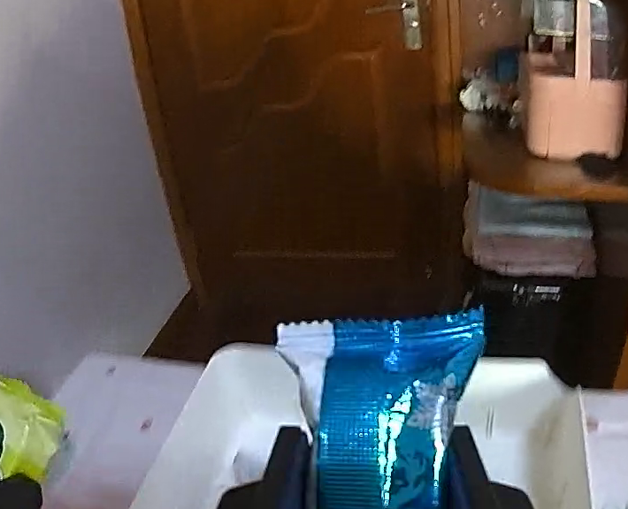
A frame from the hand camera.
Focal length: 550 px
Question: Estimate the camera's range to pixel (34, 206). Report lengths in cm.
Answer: 116 centimetres

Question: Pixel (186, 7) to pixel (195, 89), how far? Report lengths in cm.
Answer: 25 centimetres

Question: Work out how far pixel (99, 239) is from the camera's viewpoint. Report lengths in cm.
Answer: 140 centimetres

